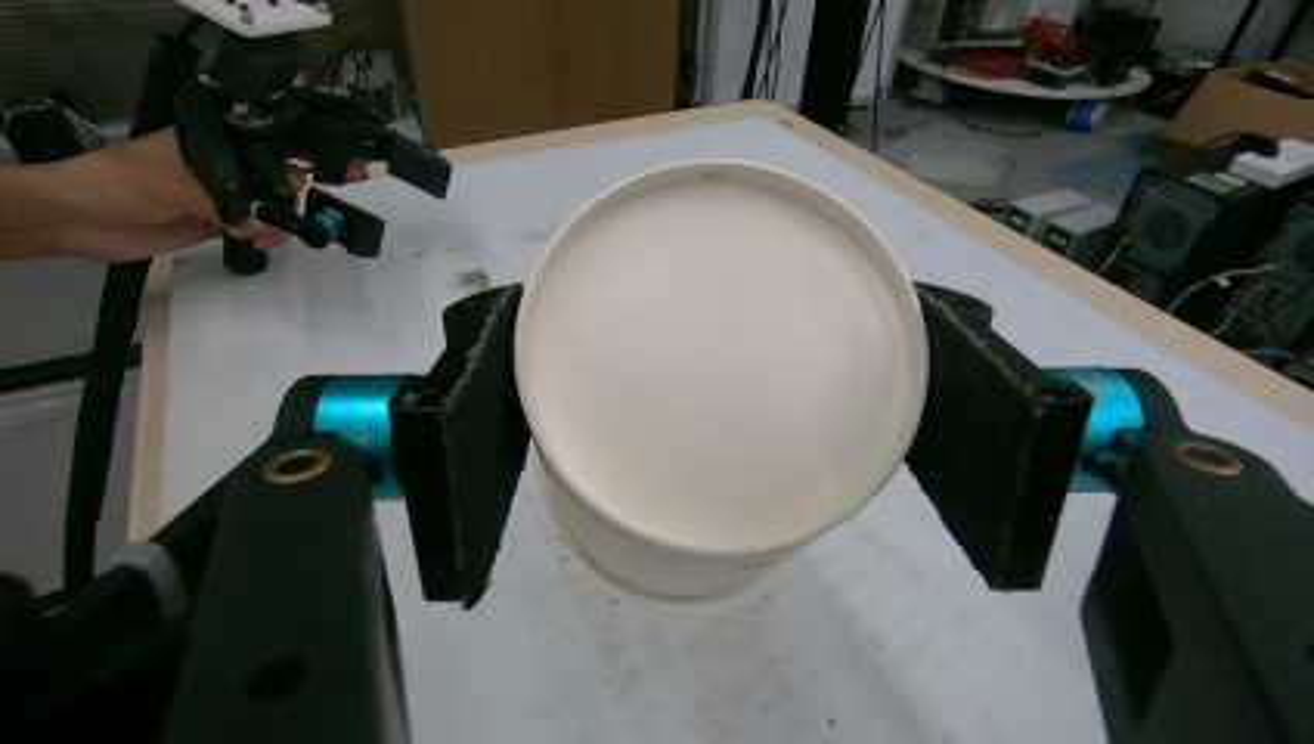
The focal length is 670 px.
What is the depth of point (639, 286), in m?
0.10
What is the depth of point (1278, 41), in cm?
265.0
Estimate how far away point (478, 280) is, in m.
0.42
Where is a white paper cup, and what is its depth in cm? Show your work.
Location: (723, 333)
Opposite edges: (595, 199), (820, 533)
Span in pixels = sqrt((820 - 595)^2 + (533 - 199)^2) = 403 px
Actual span: about 5.6 cm
Depth = focal length * actual span / span in pixels = 670 * 5.6 / 403 = 9.3 cm
